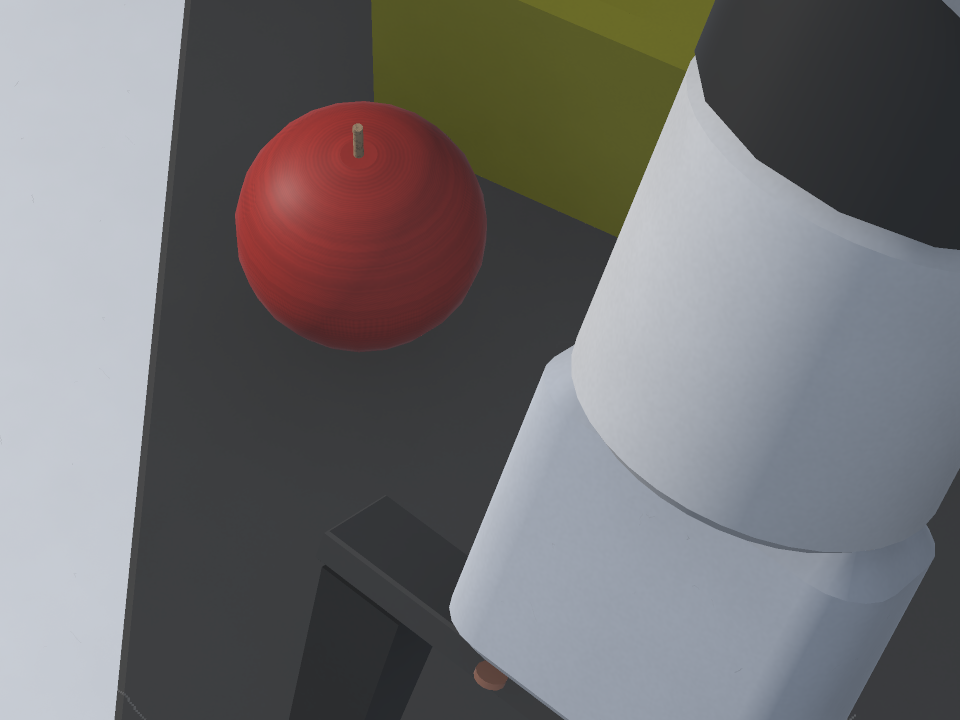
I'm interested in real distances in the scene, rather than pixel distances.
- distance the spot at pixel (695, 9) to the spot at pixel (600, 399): 41.6 cm
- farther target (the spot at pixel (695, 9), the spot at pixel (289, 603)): the spot at pixel (695, 9)
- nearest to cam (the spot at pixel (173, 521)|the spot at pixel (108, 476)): the spot at pixel (173, 521)
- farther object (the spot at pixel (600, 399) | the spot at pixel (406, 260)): the spot at pixel (406, 260)
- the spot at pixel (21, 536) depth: 152.7 cm
